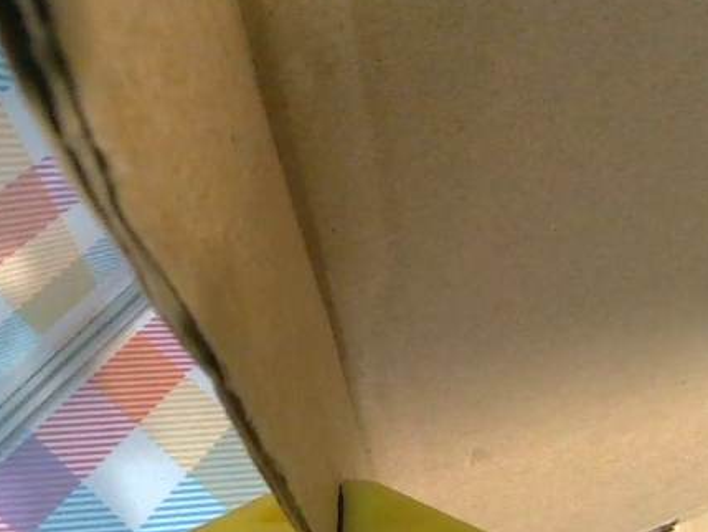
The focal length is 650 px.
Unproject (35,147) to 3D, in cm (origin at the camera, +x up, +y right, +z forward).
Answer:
(9.4, -25.3, 50.2)

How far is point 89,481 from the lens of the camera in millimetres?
748

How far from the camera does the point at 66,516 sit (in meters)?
0.729

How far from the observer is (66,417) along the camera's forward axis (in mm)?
774

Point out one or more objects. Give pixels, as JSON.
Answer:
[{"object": "brown box", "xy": [547, 172]}]

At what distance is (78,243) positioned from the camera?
0.651 m

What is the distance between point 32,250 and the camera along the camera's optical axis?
594mm

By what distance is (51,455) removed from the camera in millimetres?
753

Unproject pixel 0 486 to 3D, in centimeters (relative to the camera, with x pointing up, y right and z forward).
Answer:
(-25.7, -41.2, 73.0)

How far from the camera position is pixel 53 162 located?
53.5cm

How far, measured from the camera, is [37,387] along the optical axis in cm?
75.9
